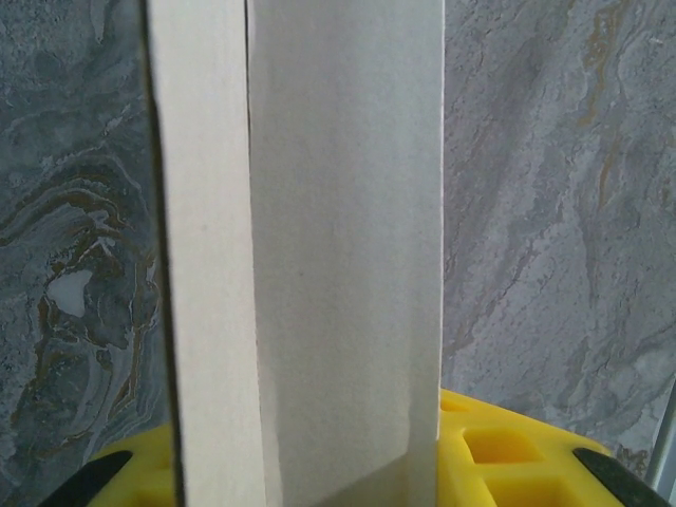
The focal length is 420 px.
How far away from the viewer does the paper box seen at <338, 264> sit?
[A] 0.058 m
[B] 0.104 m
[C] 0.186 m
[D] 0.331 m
A
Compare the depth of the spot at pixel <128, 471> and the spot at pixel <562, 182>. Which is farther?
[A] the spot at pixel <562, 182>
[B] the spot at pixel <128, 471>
A
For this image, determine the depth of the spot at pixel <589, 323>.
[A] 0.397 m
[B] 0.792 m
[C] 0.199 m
C
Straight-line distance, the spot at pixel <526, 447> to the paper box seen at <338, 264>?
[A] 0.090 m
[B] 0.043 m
B
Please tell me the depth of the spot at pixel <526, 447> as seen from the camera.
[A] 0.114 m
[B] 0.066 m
B
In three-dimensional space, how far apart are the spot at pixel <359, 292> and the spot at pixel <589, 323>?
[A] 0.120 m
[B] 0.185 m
B
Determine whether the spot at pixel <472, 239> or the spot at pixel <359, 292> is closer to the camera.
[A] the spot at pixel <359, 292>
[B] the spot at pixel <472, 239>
A
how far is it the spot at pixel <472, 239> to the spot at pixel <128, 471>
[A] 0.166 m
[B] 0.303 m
A
